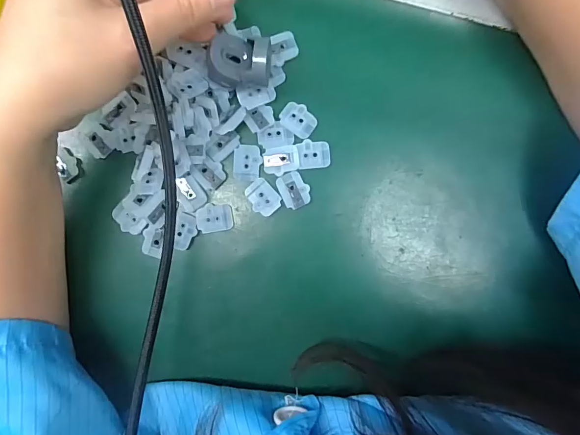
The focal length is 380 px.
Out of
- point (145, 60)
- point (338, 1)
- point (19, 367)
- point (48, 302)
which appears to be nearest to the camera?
point (145, 60)

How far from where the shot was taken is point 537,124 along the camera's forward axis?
23.6 cm

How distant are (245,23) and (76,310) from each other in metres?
0.204

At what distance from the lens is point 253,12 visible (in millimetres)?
227

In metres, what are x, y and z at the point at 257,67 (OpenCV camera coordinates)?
(-0.017, -0.077, 0.192)

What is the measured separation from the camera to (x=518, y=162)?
9.44 inches

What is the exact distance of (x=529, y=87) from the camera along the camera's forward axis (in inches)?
9.19

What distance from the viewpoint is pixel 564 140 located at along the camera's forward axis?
231 mm

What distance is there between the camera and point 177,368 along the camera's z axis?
9.11 inches

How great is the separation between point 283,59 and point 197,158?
0.254ft

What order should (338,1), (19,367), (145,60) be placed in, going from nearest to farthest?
(145,60), (19,367), (338,1)

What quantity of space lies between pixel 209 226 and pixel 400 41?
164 millimetres

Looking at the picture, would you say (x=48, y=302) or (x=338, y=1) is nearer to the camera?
(x=48, y=302)

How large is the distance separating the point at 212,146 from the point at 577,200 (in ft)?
0.650

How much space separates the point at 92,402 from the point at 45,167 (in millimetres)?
124

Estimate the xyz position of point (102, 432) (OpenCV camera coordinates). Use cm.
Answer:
(-9.9, 11.2, 20.0)

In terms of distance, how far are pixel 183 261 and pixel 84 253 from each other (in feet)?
0.209

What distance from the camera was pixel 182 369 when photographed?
23.1 cm

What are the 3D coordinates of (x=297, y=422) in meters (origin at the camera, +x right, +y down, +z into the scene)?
(0.002, 0.099, 0.194)

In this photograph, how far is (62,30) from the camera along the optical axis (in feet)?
0.452

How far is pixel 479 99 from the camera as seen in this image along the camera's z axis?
24.1 cm

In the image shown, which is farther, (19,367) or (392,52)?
(392,52)

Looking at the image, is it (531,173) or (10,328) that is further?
(531,173)
